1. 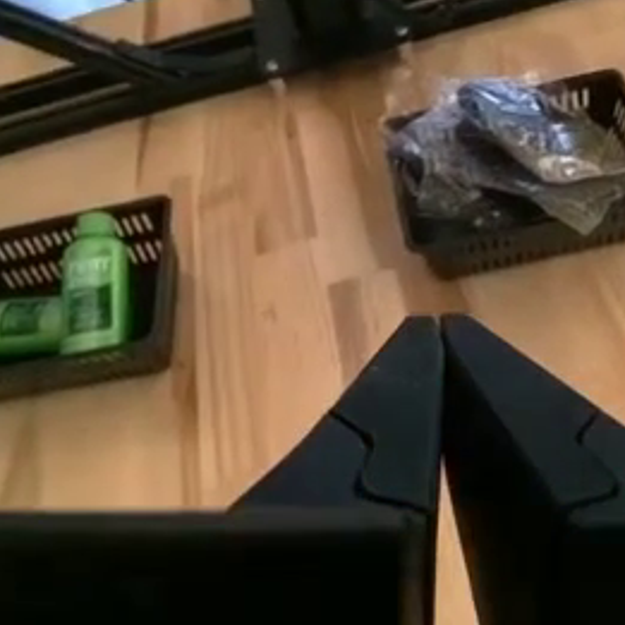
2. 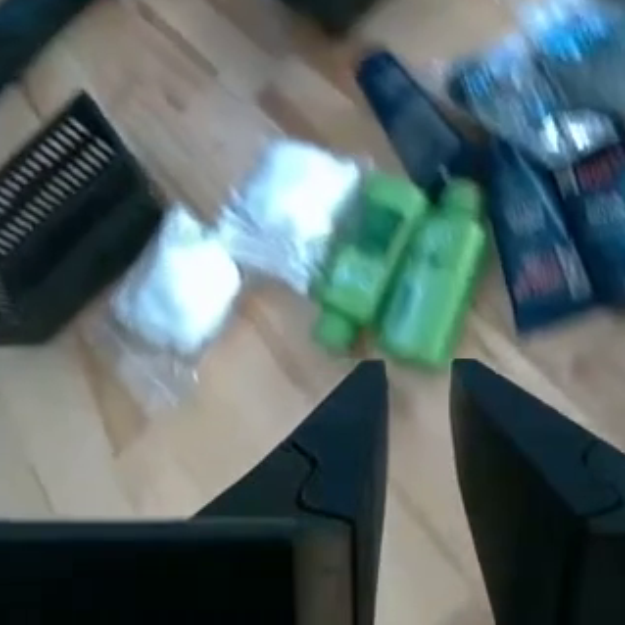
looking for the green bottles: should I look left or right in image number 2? right
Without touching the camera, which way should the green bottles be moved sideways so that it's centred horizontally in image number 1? right
